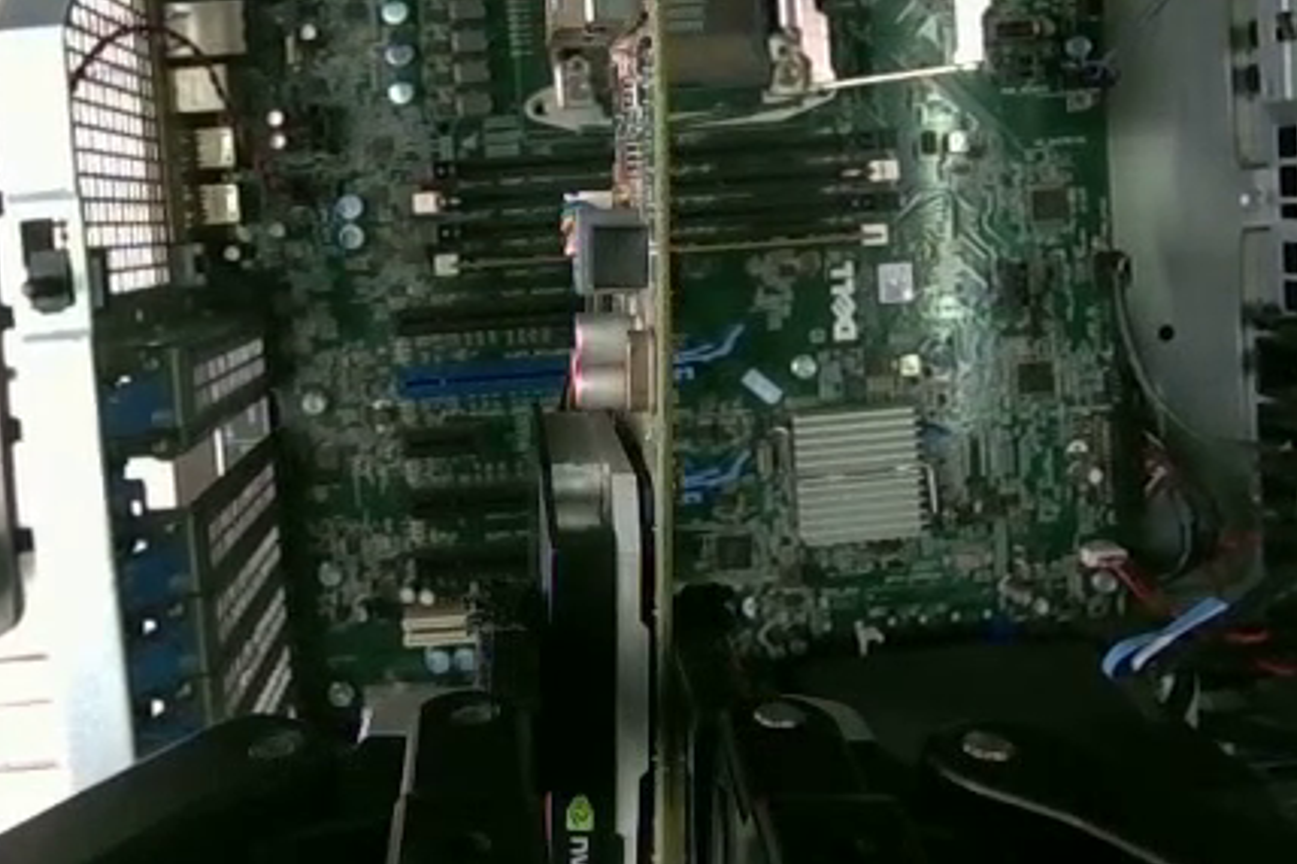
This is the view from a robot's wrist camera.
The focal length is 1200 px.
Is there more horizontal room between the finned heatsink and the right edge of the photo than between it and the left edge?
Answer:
no
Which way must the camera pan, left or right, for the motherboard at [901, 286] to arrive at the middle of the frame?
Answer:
right
